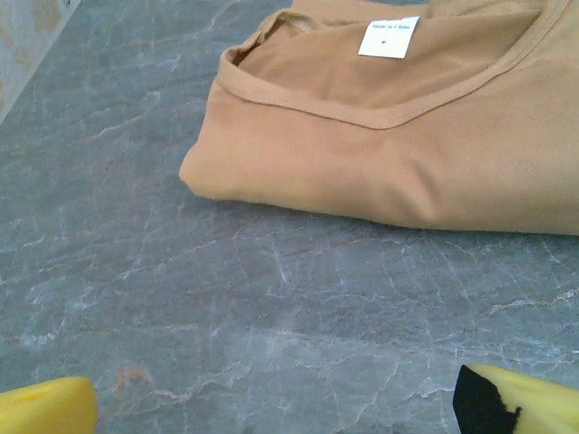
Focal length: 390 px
<question>What should the robot do to move the small white label at column 387, row 37 to where the t-shirt at column 463, row 134 is? Give the distances along the camera's left/right, up/down and forward/back. Answer in m.</question>
<answer>right by 0.025 metres, down by 0.060 metres, back by 0.031 metres</answer>
<question>Is the small white label narrow enough for gripper fingers that max out at 0.06 metres? Answer yes or no.</question>
<answer>yes</answer>
